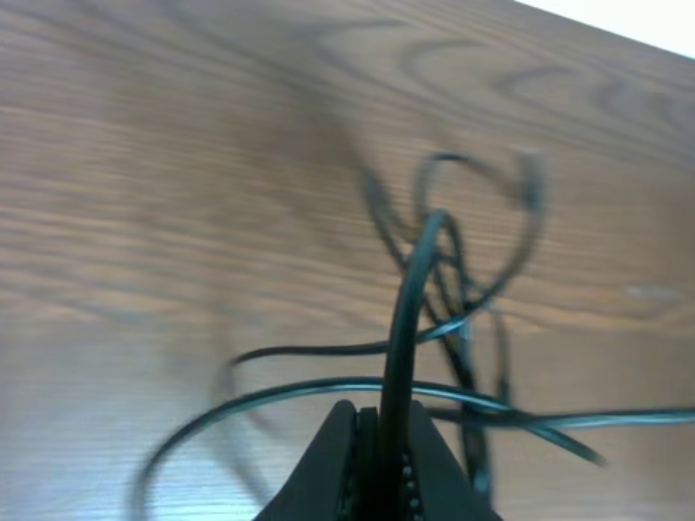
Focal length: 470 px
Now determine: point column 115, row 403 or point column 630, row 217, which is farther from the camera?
point column 630, row 217
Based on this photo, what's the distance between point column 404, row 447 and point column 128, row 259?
12.1 inches
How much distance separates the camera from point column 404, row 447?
3.1 inches
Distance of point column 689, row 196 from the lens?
20.6 inches
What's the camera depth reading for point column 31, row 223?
12.7 inches
